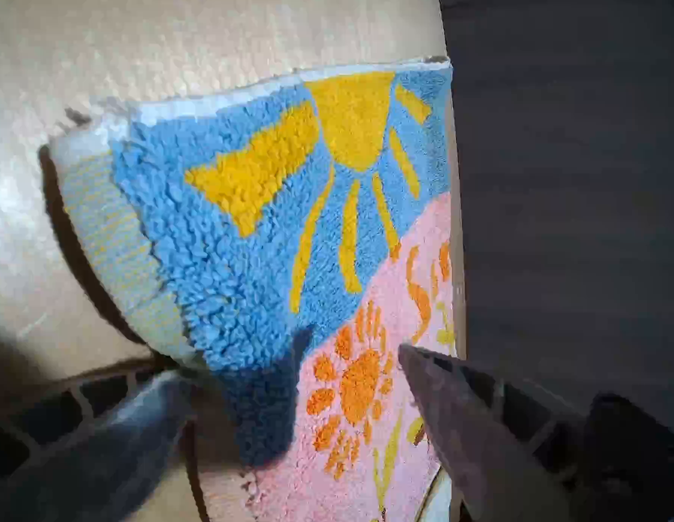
viewer distance to point (x=115, y=394): 76 millimeters
point (x=264, y=470) or point (x=62, y=360) in front: Point (x=62, y=360)
point (x=190, y=308) range from camera: 90 millimeters
camera distance point (x=430, y=47) minus point (x=90, y=65): 248 millimeters
lens-to-point (x=215, y=299) distance: 96 millimeters
